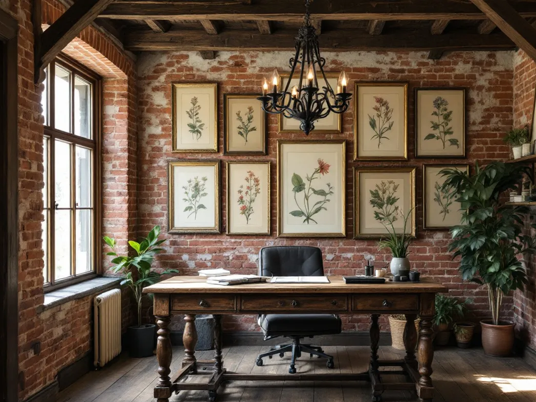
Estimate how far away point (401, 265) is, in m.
4.020
